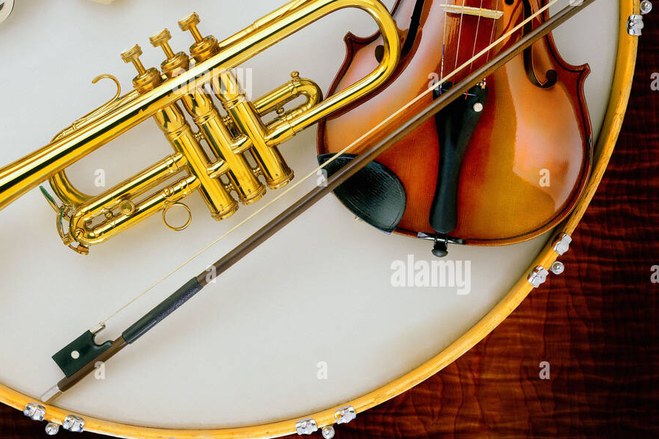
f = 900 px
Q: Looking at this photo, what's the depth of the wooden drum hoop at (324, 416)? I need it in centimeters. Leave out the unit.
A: 71.9
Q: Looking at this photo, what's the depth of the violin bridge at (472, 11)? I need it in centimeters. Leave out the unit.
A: 67.7
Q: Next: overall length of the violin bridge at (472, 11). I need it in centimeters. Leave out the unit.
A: 4.6
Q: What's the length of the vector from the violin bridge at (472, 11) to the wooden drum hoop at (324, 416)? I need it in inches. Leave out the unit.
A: 13.3
